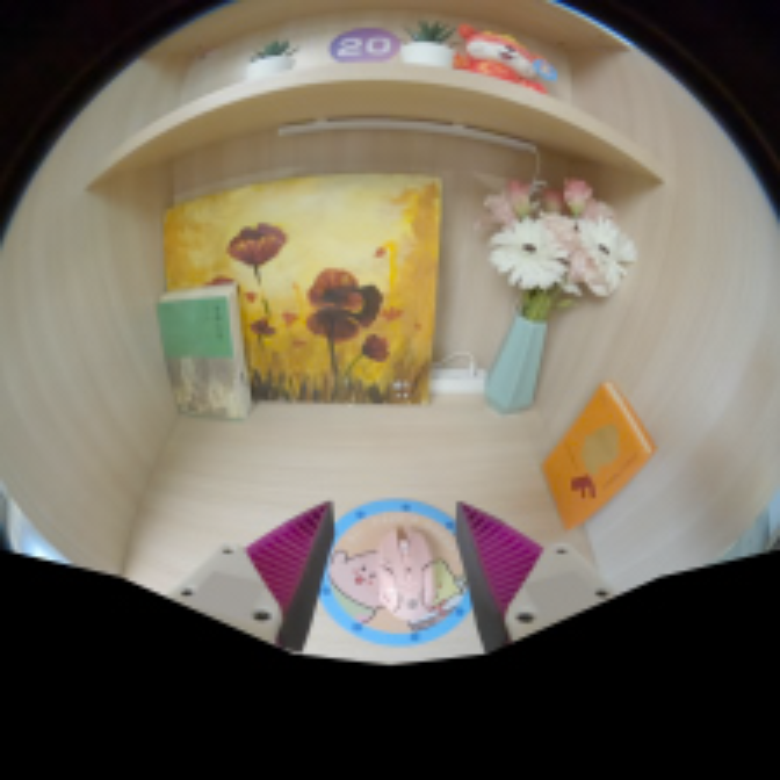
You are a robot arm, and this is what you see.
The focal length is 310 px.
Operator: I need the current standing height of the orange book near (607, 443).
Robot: 194 millimeters.
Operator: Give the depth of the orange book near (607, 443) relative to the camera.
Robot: 320 millimeters.
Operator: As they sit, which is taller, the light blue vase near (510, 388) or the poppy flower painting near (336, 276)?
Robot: The poppy flower painting.
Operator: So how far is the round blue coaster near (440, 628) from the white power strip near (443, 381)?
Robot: 442 millimeters.
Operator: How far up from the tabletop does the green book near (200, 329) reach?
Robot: 231 millimeters.
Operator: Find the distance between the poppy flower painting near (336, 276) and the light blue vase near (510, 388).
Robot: 346 millimeters.
